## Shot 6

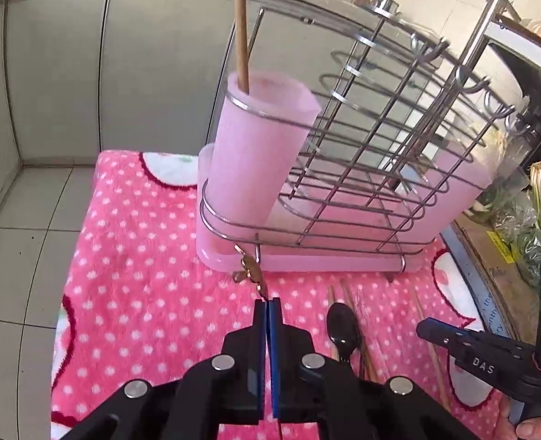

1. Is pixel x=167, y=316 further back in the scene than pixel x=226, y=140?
Yes
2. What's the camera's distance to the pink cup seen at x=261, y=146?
~168 mm
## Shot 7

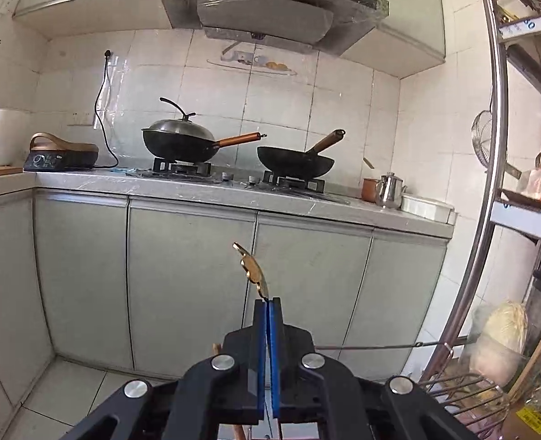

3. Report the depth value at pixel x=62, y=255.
~754 mm
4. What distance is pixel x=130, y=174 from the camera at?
~823 mm
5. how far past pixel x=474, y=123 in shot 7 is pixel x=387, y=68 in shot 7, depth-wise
~838 mm
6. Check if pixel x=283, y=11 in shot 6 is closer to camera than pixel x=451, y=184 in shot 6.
No
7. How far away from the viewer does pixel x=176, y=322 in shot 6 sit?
~210 mm
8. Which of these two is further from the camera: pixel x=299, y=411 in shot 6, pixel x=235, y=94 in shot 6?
Pixel x=235, y=94 in shot 6
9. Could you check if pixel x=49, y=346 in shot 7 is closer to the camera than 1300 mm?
Yes
